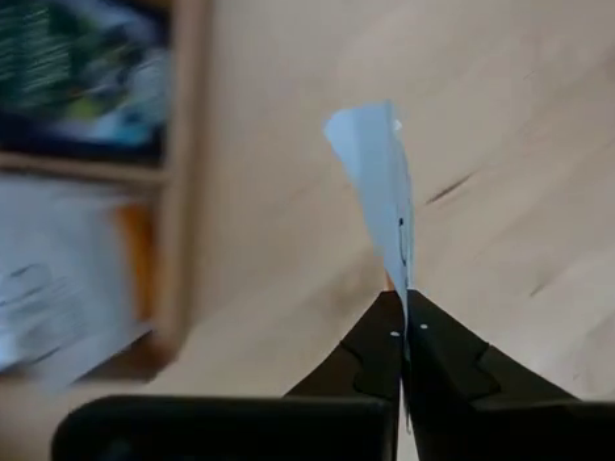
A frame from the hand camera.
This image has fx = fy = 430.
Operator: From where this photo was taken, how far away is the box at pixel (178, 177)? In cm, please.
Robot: 18.2 centimeters
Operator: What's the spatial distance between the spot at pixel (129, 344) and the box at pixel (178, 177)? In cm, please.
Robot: 7.7 centimeters
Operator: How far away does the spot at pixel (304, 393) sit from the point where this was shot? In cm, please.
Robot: 5.8 centimeters
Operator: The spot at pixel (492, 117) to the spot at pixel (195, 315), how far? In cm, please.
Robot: 20.2 centimeters
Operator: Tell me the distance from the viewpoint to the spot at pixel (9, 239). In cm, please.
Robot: 16.4 centimeters
